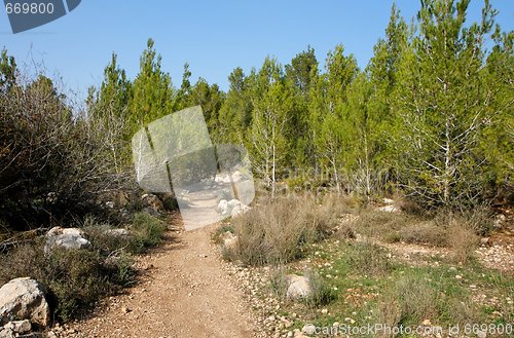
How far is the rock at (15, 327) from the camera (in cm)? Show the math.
Endpoints: (2, 329), (31, 325)
Physical size ≈ 32.5 cm
Size in the image = sqrt((31 - 2)^2 + (329 - 325)^2) = 29 px
Focal length ≈ 350 px
Distance from the camera = focal length * physical size / size in the image = 350 * 32.5 / 29 = 392.2 cm
